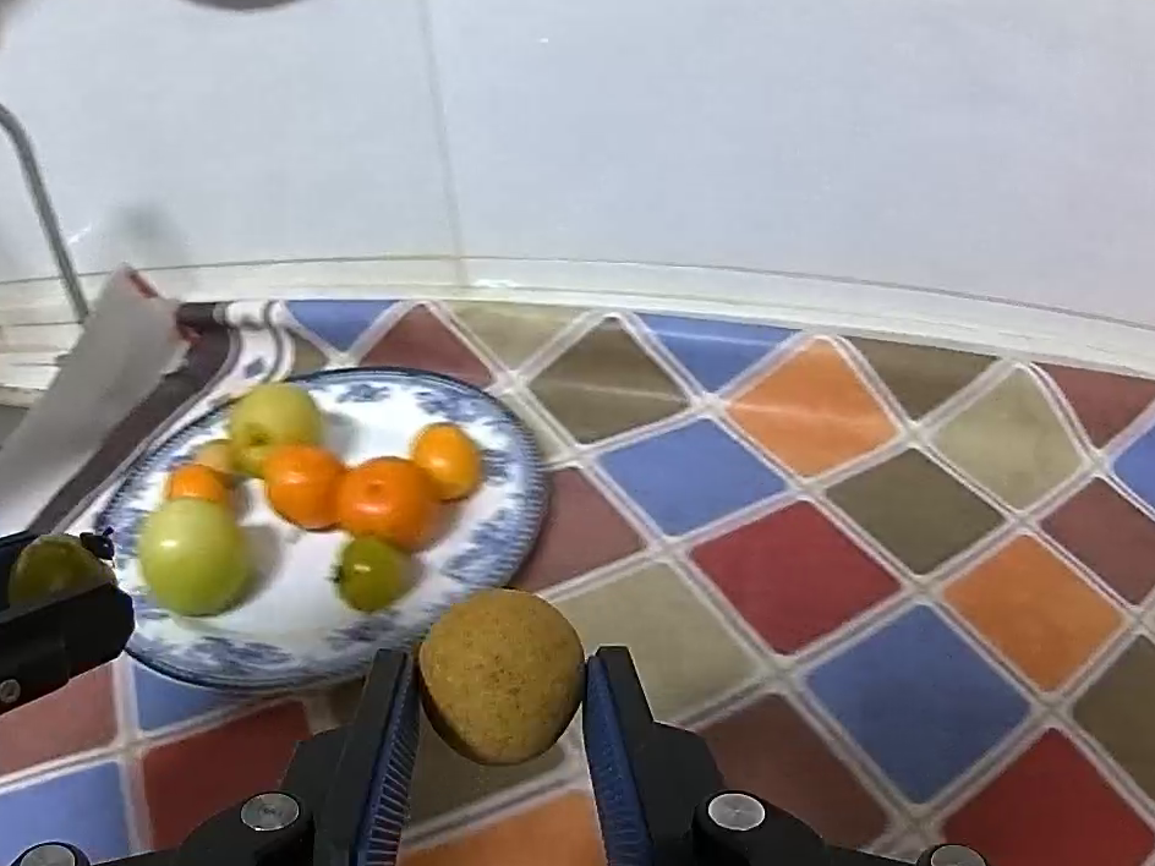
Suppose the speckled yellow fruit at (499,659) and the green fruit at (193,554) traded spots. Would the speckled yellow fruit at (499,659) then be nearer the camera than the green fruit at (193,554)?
no
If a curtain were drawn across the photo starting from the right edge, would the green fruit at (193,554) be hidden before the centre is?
no
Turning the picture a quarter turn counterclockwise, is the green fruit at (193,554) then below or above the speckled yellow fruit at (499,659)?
below
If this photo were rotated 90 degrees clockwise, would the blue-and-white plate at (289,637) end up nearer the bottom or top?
top
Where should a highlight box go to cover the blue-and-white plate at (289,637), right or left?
left
